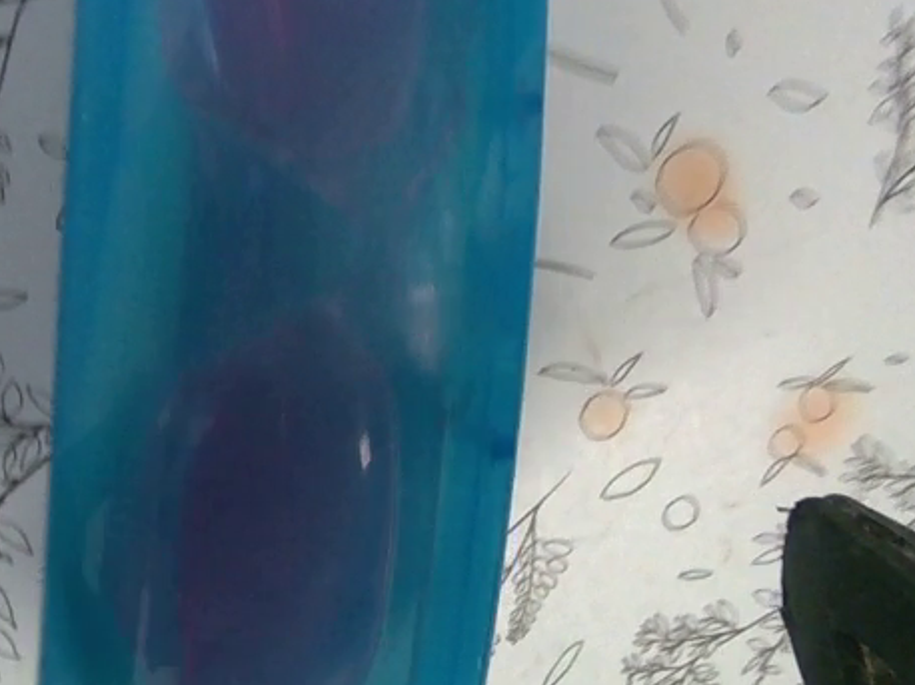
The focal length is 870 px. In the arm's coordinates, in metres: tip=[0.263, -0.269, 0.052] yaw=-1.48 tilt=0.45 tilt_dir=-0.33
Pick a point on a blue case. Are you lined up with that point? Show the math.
Blue case: at (314, 2)
Spot straight below the gripper: (322, 446)
Offset right in the image ≈ 0.000 m
Offset up in the image ≈ 0.069 m
Image right, in the arm's axes = (cos(yaw), sin(yaw)) = (cos(-1.48), sin(-1.48)) = (0.091, -0.996)
Image up, in the arm's axes = (-sin(yaw), cos(yaw)) = (0.996, 0.091)
Move = offset right × image right + offset up × image up = 0.000 × (0.091, -0.996) + 0.069 × (0.996, 0.091) = (0.069, 0.006) m
Goal = tip + move = (0.263, -0.269) + (0.069, 0.006) = (0.332, -0.263) m
Distance to move = √(0.069² + 0.006²) = 0.069 m
Lined up (within 0.02 m)? 0.069 ≥ 0.02, so no
